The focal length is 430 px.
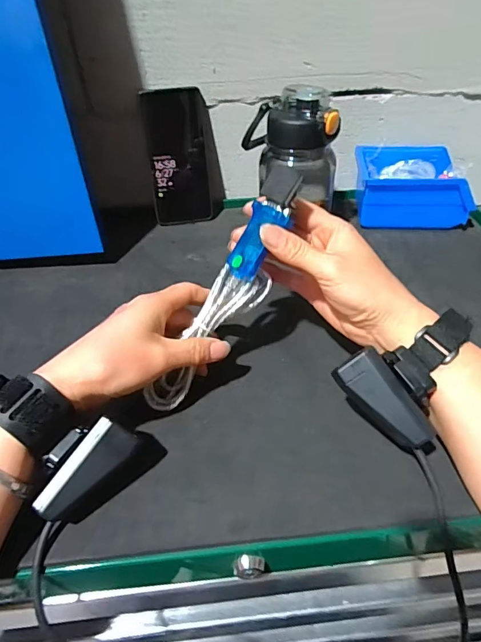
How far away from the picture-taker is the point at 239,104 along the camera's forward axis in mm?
548

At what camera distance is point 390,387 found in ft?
0.929

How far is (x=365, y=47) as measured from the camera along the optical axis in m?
0.520

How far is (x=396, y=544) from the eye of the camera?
28.7cm

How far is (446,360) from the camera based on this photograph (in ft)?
0.949

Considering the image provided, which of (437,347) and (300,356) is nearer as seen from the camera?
(437,347)

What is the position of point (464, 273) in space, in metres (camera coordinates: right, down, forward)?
(0.251, -0.054, 0.488)

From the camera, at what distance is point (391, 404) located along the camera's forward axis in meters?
0.282

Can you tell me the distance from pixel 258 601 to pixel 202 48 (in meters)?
0.580

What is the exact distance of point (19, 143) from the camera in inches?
29.40

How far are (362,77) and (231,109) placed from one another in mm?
167

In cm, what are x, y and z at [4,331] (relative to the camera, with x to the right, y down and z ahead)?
(-23.6, 1.0, 43.5)

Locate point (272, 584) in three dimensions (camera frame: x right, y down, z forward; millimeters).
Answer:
(23, 188, 311)

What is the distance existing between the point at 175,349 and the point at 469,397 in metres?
0.198

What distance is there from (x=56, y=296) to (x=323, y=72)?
1.361 feet

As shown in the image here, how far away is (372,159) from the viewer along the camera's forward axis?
0.578 m

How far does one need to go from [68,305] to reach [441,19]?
541 millimetres

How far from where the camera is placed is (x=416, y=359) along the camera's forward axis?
288mm

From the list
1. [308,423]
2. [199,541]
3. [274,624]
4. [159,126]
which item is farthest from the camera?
[159,126]

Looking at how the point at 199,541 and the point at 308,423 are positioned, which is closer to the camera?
the point at 199,541

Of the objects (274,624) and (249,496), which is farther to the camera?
(274,624)

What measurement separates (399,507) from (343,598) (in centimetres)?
15.6

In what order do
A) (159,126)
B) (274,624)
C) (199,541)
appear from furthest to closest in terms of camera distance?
(159,126) → (274,624) → (199,541)
